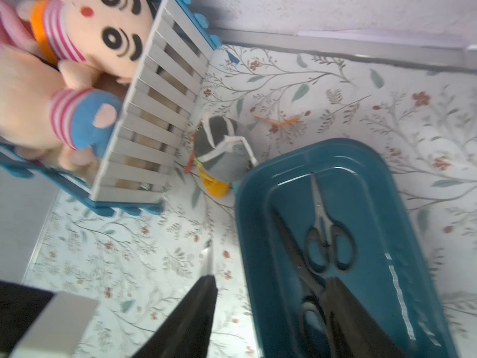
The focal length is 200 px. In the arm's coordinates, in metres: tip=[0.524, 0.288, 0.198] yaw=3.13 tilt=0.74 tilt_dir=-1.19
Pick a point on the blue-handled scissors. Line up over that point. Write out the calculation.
Blue-handled scissors: at (325, 239)
Going straight down, the gripper lands at: (313, 246)
Offset right in the picture ≈ 0.015 m
Offset up in the picture ≈ 0.010 m
Picture right, in the arm's axes = (cos(yaw), sin(yaw)) = (cos(3.13), sin(3.13)) = (-1.000, 0.012)
Picture up, in the arm's axes = (-sin(yaw), cos(yaw)) = (-0.012, -1.000)
Move = offset right * picture right + offset up * picture up = 0.015 * (-1.000, 0.012) + 0.010 * (-0.012, -1.000) = (-0.015, -0.010) m
Target = tip + move = (0.524, 0.288) + (-0.015, -0.010) = (0.509, 0.278) m
Length of the move = sqrt((-0.015)^2 + (-0.010)^2) = 0.018 m
Already lined up (within 0.02 m)? 0.018 < 0.02, so yes
